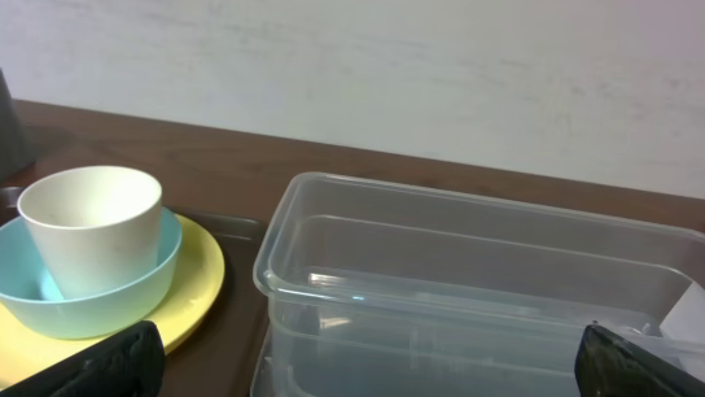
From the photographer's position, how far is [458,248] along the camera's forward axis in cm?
33.3

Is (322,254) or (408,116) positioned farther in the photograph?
(408,116)

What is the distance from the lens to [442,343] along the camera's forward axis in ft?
0.716

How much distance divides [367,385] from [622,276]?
9.13 inches

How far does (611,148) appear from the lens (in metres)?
0.595

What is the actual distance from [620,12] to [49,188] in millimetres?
618

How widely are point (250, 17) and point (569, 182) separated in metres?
0.498

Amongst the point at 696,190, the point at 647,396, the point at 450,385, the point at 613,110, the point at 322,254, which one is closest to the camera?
the point at 647,396

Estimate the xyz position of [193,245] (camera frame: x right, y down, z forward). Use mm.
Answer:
(-130, 39, 349)

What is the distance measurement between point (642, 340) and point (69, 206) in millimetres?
345

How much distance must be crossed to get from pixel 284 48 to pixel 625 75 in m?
0.452

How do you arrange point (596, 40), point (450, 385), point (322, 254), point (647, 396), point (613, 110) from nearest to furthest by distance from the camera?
1. point (647, 396)
2. point (450, 385)
3. point (322, 254)
4. point (596, 40)
5. point (613, 110)

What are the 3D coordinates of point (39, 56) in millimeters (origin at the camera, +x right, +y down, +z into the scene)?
(-421, -191, 578)

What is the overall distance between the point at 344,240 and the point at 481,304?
0.423ft

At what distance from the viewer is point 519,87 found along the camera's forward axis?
1.843 feet

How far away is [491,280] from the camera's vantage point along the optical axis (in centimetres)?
34.8

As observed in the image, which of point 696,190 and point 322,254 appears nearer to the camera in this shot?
point 322,254

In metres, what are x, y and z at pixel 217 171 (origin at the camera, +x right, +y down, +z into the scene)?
(-0.159, -0.031, 0.503)

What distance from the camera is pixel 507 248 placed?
0.329 meters

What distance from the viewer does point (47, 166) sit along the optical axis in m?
0.463

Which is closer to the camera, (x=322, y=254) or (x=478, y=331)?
(x=478, y=331)

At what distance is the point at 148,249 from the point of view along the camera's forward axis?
269 millimetres

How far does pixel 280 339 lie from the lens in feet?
0.722
